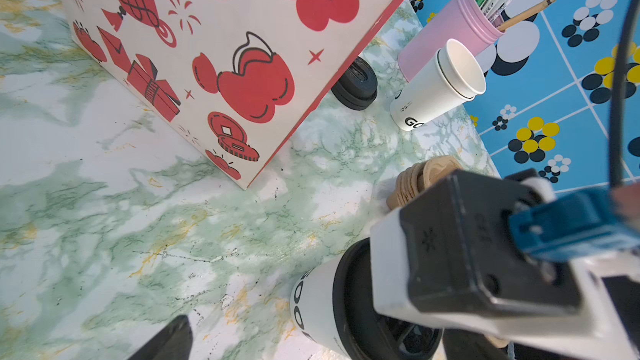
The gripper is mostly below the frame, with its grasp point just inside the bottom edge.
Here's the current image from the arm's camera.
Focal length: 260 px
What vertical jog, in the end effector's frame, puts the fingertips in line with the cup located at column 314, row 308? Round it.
3 inches down.
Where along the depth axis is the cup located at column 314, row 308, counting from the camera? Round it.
Approximately 8 inches.
